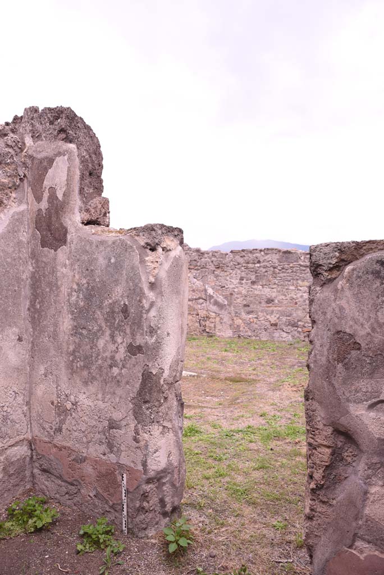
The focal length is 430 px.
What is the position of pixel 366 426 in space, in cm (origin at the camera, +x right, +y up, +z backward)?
(83, -66, -204)

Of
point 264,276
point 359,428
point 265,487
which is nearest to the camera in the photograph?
point 359,428

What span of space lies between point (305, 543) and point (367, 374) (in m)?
0.99

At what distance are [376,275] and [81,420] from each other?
6.64 ft

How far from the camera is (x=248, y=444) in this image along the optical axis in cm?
429

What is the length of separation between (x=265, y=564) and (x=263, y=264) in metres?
9.27

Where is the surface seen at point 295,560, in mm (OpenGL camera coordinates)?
(608, -1612, -2523)

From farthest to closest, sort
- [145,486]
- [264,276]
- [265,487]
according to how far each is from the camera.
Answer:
[264,276] > [265,487] > [145,486]

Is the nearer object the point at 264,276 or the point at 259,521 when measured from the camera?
the point at 259,521

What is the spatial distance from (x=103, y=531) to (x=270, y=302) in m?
9.09

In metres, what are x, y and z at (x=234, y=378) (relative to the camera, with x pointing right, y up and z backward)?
(0.70, -1.50, -7.04)

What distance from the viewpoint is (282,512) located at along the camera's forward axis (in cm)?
308

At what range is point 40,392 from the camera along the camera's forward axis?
304cm

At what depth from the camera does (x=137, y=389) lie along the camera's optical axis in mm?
2607

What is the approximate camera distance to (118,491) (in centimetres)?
269

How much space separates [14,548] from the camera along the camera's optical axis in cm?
251

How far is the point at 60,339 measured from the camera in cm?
291

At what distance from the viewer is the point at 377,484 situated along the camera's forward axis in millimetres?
2035

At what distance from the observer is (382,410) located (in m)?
2.02

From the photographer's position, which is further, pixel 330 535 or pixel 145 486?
pixel 145 486

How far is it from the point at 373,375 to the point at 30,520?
89.4 inches

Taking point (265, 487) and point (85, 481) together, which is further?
point (265, 487)

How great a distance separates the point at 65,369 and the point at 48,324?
34 centimetres
